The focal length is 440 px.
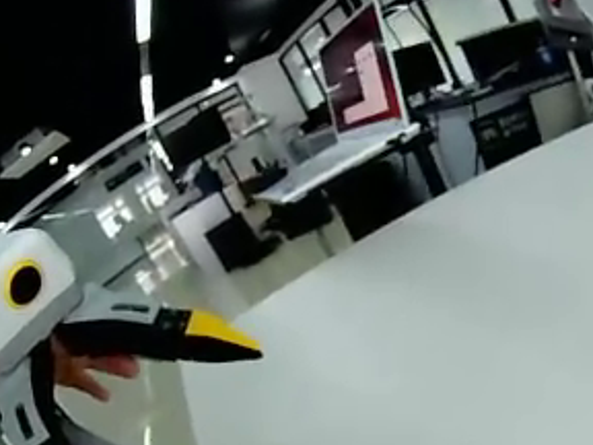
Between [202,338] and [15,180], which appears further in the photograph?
[15,180]

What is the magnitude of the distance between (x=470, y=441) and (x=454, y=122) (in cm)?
208.3

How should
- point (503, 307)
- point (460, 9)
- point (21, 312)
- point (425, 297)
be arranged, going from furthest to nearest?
point (460, 9) > point (425, 297) > point (503, 307) > point (21, 312)

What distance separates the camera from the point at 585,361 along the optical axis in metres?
0.221

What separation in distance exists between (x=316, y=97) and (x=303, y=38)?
826 mm

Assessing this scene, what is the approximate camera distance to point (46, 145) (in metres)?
4.348

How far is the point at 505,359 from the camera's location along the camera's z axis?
264mm

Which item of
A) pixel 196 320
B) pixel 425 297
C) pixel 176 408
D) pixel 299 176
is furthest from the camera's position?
pixel 176 408

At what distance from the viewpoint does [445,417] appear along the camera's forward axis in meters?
0.240

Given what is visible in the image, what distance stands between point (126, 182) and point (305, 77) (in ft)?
8.473

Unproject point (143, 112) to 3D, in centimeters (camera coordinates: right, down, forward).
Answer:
(-201.9, -156.6, 545.6)

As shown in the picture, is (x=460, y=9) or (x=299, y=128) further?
(x=299, y=128)

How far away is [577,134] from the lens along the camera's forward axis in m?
0.734

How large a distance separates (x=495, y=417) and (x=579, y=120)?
7.989 feet

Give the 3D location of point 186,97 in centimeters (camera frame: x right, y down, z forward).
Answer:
(-151.7, -178.8, 575.5)

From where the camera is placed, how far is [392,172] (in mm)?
2493

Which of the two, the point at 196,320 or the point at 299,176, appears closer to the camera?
the point at 196,320

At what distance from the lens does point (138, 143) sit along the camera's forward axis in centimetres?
542.6

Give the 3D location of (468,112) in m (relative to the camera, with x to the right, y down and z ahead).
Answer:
(0.811, -0.592, 2.012)

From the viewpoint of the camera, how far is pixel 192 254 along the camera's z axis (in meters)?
4.021

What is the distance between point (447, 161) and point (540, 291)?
1.986 metres

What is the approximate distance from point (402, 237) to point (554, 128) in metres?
2.005

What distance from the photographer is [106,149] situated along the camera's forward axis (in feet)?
17.444
